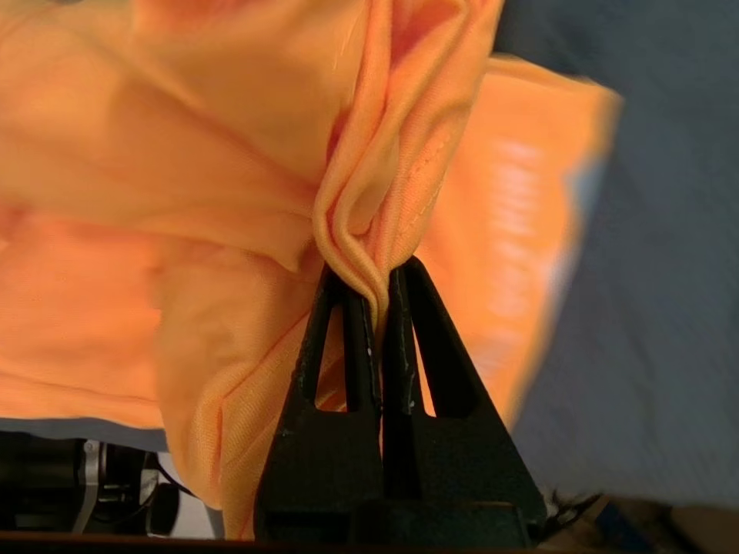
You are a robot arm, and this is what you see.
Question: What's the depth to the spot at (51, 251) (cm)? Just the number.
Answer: 17.5

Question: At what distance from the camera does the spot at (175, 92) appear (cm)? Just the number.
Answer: 14.9

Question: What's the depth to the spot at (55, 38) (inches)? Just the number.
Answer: 6.0

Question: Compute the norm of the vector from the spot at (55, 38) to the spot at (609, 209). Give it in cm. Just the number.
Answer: 25.5

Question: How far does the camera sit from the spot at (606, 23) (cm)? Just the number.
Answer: 23.5

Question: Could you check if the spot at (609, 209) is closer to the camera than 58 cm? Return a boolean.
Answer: True

